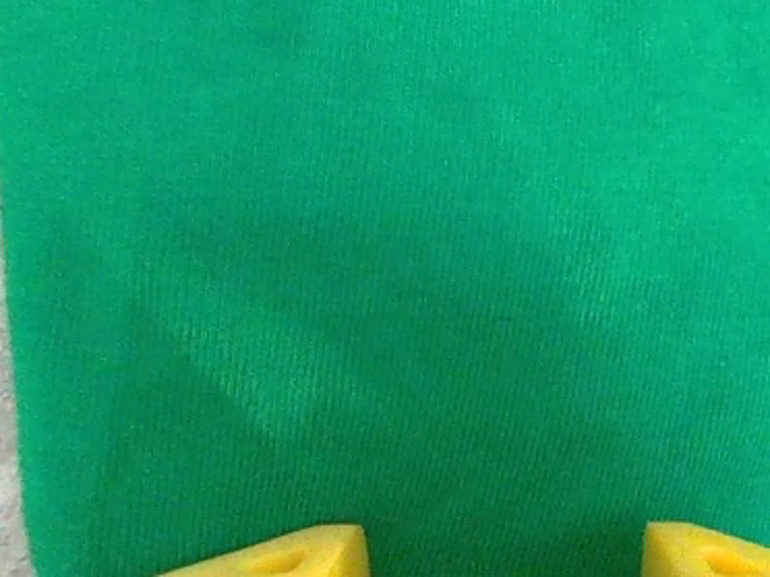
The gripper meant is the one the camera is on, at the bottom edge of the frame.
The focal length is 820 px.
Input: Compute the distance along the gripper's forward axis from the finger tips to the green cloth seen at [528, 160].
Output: 2.9 cm.
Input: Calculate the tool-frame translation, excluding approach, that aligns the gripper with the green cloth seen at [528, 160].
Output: The gripper should go 0.3 cm right and 3.9 cm up.
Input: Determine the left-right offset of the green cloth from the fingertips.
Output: Around 0.3 cm right.
